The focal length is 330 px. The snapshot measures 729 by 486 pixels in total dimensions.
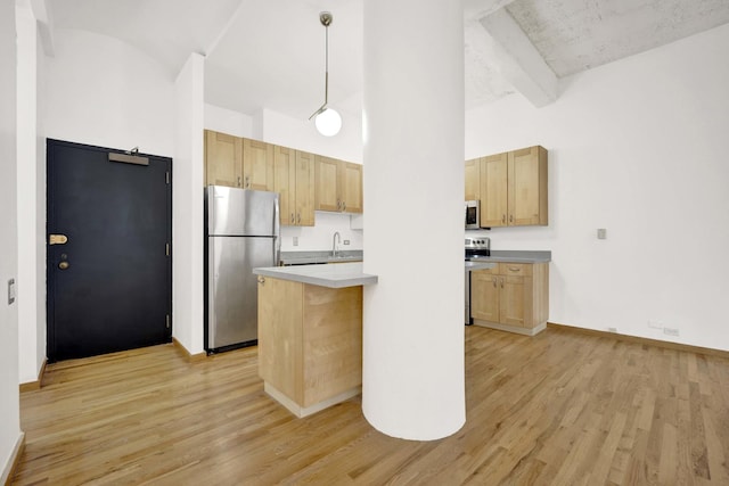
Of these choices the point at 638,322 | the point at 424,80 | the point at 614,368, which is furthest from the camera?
the point at 638,322

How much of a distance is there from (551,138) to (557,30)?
1322mm

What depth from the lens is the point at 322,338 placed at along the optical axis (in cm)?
204

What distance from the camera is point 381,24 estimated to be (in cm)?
182

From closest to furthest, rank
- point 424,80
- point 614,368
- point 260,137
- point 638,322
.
1. point 424,80
2. point 614,368
3. point 638,322
4. point 260,137

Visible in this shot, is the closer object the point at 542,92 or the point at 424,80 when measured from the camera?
the point at 424,80

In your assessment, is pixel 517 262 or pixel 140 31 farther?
pixel 517 262

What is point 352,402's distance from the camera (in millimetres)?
2197

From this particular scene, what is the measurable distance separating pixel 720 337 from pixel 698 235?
100 centimetres

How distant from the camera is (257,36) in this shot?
9.95 ft

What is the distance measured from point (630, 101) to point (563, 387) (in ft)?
10.7

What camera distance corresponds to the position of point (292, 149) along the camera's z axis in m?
4.20

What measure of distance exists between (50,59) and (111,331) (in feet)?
8.65

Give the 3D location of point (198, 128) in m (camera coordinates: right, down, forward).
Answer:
(-1.60, -1.11, 3.13)

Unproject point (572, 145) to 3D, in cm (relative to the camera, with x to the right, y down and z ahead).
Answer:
(258, -122, 404)

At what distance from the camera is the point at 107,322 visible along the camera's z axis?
326cm

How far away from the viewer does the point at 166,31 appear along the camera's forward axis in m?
3.04

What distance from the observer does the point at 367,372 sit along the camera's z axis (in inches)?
76.9

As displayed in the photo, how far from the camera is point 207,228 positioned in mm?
3230

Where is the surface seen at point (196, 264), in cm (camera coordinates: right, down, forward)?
(-163, 21, 315)

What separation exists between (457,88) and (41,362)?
3.74 metres

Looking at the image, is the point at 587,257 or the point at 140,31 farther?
the point at 587,257

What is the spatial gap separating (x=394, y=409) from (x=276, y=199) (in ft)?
8.71
